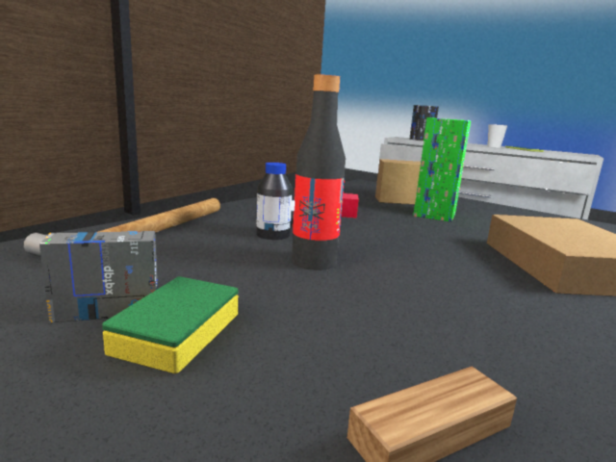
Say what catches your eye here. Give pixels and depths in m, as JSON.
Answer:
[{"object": "box", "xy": [558, 252], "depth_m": 0.493}, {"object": "bottle", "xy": [320, 182], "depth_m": 0.485}, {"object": "block", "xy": [430, 419], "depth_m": 0.241}]

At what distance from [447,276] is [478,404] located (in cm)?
28.2

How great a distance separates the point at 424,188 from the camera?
80.0 centimetres

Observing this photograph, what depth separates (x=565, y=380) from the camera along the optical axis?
32.8 cm

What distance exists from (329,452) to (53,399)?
184 millimetres

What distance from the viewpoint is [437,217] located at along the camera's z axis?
0.804 metres

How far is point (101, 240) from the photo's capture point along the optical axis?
1.170 ft

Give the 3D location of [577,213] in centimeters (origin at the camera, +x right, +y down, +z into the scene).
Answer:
(111.3, -7.4, 170.8)

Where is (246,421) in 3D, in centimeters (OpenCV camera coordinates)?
(-3.9, 12.2, 26.5)

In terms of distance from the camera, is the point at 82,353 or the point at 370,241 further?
the point at 370,241

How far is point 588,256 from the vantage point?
48.1 centimetres

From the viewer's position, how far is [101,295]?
36.7cm

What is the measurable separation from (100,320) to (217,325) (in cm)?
10.9

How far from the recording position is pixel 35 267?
0.474 m

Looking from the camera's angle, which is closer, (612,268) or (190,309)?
(190,309)

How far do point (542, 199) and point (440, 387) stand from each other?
176.1 centimetres

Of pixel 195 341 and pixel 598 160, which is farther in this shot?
pixel 598 160

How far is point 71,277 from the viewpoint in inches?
13.99
